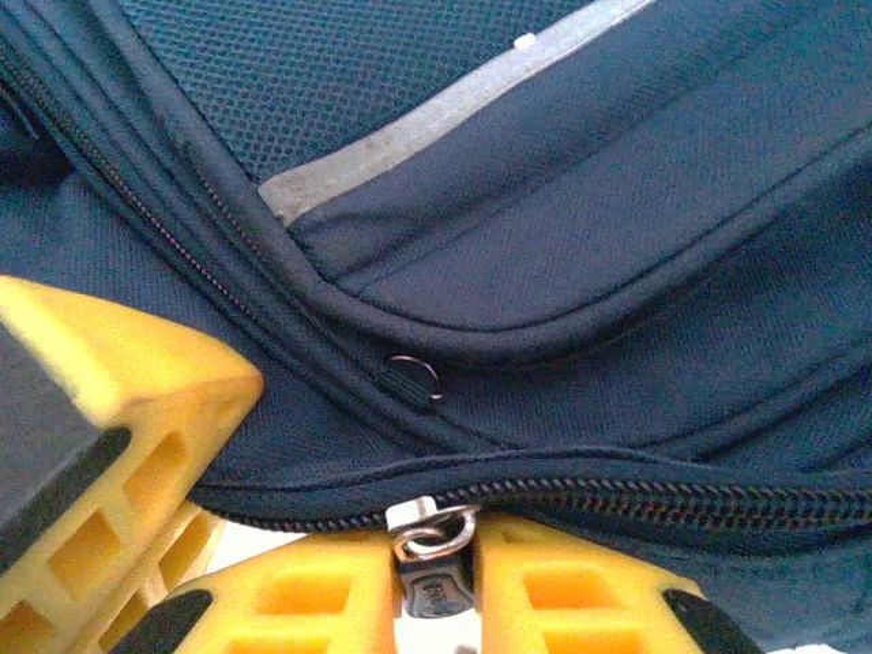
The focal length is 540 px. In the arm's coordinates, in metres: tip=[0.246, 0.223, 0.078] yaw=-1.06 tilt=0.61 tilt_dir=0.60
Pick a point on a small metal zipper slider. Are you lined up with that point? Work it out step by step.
Small metal zipper slider: at (433, 537)
Going straight down, the gripper lands at: (439, 535)
Offset right in the image ≈ 0.000 m
Offset up in the image ≈ 0.004 m
Image right, in the arm's axes = (cos(yaw), sin(yaw)) = (cos(-1.06), sin(-1.06)) = (0.489, -0.872)
Image up, in the arm's axes = (-sin(yaw), cos(yaw)) = (0.872, 0.489)
Move = offset right × image right + offset up × image up = 0.000 × (0.489, -0.872) + 0.004 × (0.872, 0.489) = (0.003, 0.002) m
New position = tip + move = (0.246, 0.223) + (0.003, 0.002) = (0.249, 0.225) m
Length of the move = √(0.003² + 0.002²) = 0.004 m
Lined up (within 0.02 m)? 0.004 < 0.02, so yes
